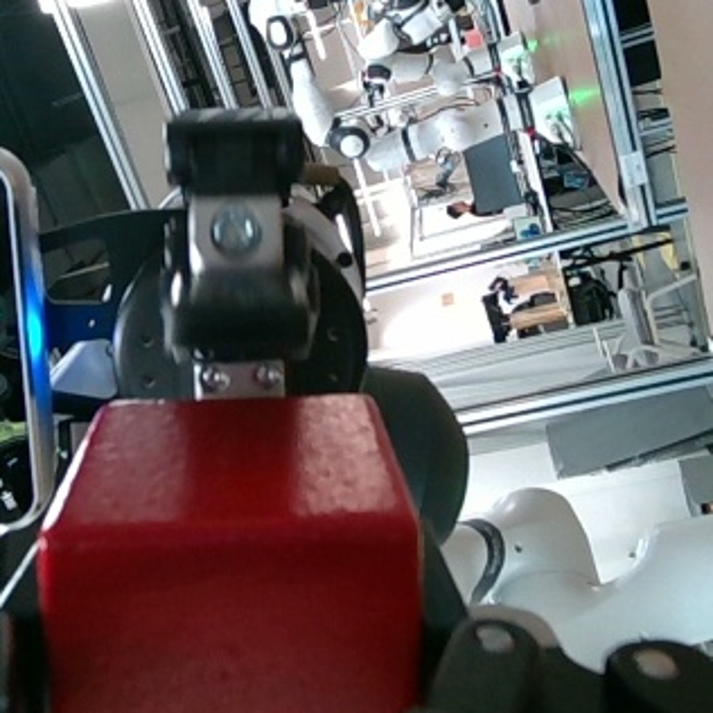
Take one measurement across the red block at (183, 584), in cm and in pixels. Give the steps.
True size ≈ 4.9 cm
Edge pixels: (39, 584), (418, 584)
Apparent size = 418 − 39 = 379 px
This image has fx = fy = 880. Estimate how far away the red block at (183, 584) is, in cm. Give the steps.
Distance = focal length × true size / apparent size = 880 × 4.9 / 379 = 11.4 cm
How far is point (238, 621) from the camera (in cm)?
11.4
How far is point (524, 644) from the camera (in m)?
0.111
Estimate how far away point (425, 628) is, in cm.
12.1
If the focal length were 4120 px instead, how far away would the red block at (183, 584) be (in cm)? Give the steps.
Distance = focal length × true size / apparent size = 4120 × 4.9 / 379 = 53.3 cm
